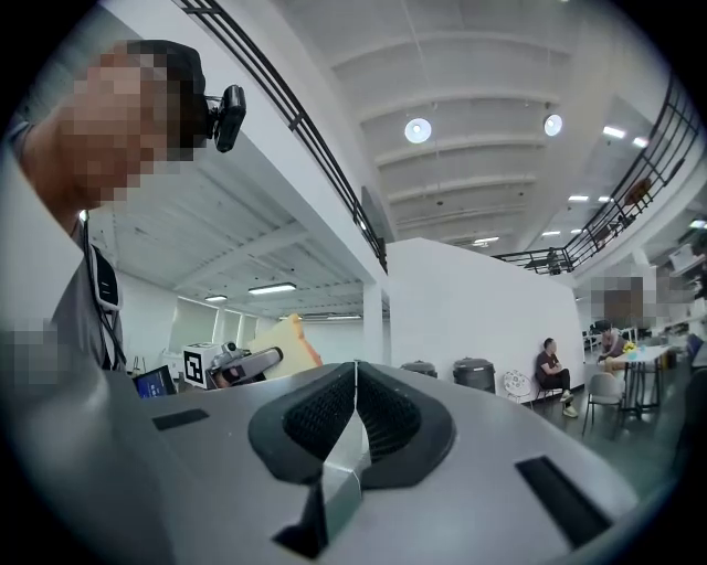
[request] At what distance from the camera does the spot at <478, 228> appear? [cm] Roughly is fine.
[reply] about 668 cm
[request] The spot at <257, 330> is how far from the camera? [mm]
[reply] about 6327 mm
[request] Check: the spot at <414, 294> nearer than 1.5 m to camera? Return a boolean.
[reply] false
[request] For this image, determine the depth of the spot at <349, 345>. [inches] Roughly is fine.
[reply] about 244 in
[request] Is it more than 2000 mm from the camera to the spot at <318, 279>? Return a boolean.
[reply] true
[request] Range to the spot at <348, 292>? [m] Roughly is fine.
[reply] about 3.35 m
